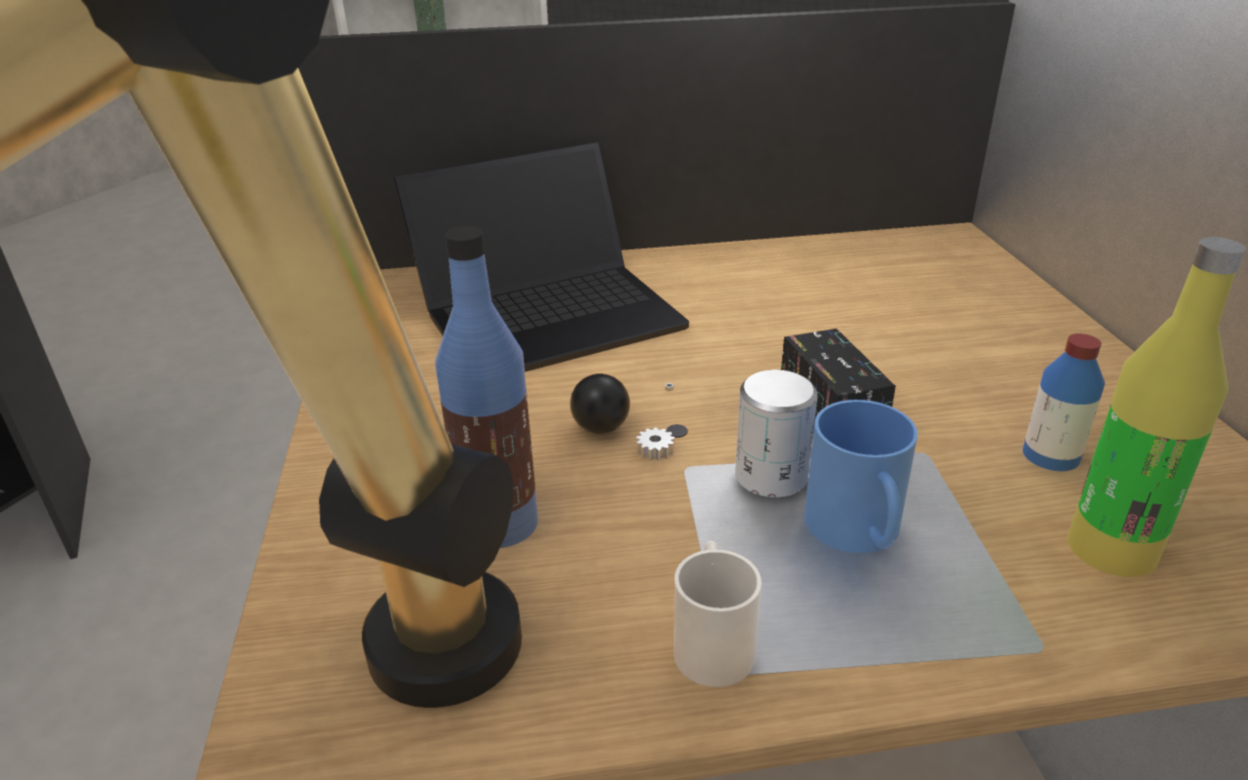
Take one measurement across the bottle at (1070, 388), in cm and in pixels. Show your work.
Actual size ≈ 14.5 cm
Opposite edges: (1048, 469), (1086, 334)
Size in the image = √((1086 − 1048)² + (469 − 334)²) = 140 px
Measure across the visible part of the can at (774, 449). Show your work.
Actual size ≈ 12.5 cm
Opposite edges: (772, 497), (779, 371)
Size in the image = √((779 − 772)² + (497 − 371)²) = 126 px
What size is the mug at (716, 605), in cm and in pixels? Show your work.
Actual size ≈ 10.5 cm
Opposite edges: (715, 686), (718, 550)
Size in the image = √((718 − 715)² + (686 − 550)²) = 136 px
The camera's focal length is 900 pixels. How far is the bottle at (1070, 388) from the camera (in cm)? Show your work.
Distance = focal length × actual size / size in the image = 900 × 14.5 / 140 = 93.2 cm
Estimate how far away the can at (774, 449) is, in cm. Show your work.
Distance = focal length × actual size / size in the image = 900 × 12.5 / 126 = 89.3 cm
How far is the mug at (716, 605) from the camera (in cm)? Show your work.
Distance = focal length × actual size / size in the image = 900 × 10.5 / 136 = 69.5 cm
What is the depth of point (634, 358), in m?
1.137
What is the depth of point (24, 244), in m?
3.385
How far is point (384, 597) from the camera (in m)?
0.746
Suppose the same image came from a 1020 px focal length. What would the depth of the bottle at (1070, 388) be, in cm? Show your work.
Distance = focal length × actual size / size in the image = 1020 × 14.5 / 140 = 105.6 cm
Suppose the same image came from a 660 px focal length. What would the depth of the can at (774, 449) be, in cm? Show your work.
Distance = focal length × actual size / size in the image = 660 × 12.5 / 126 = 65.5 cm
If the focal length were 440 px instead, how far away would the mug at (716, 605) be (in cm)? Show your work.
Distance = focal length × actual size / size in the image = 440 × 10.5 / 136 = 34.0 cm
